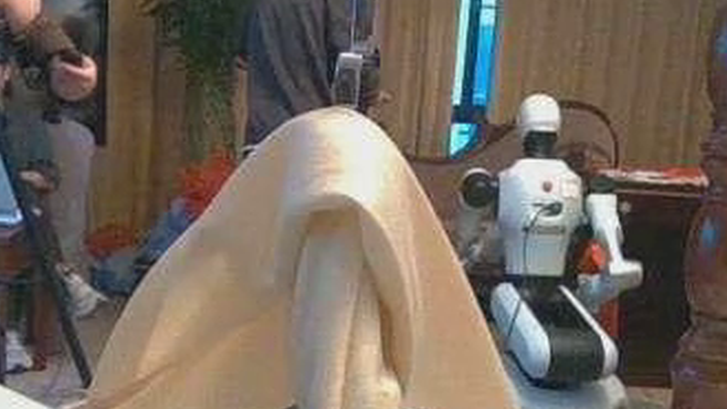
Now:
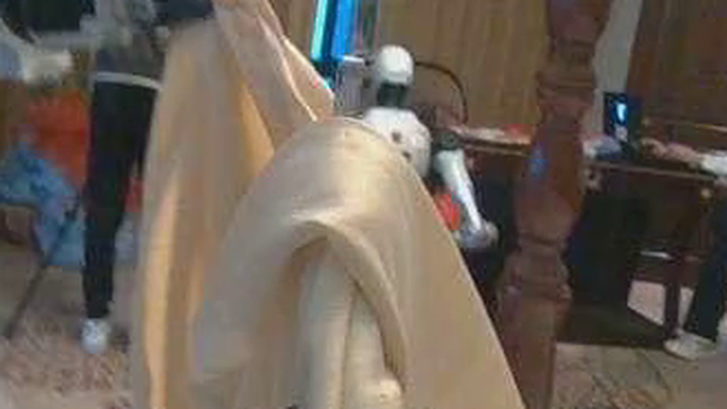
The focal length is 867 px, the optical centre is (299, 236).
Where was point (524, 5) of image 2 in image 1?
[674, 36]
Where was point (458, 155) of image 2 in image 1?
[609, 198]
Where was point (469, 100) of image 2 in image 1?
[620, 139]
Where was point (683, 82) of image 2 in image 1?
out of view
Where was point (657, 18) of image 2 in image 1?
out of view
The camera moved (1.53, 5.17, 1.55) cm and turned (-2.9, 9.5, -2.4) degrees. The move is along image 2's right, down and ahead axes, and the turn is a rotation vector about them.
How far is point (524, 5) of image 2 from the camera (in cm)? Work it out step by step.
Match in image 1: (674, 36)
Lens distortion: small
Without the rotation = (674, 36) rotated by (2.9, -9.5, 2.4) degrees = (525, 14)
Disparity in y = 14 − 5 = 9 px, too small to triangulate
Estimated depth ≈ 525.7 cm
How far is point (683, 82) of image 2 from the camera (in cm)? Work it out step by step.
Match in image 1: out of view, so can't triangulate
Estimated depth ≈ 485.9 cm
